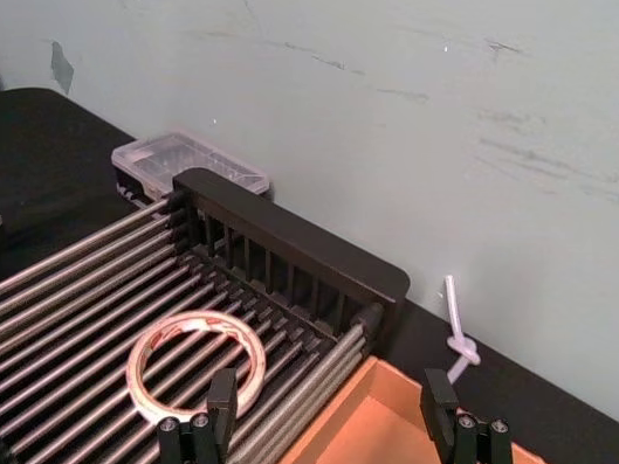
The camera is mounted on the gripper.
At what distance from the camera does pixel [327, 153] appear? 41.0cm
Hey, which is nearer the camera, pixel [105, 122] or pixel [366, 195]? Pixel [366, 195]
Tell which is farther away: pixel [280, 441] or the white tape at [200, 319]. The white tape at [200, 319]
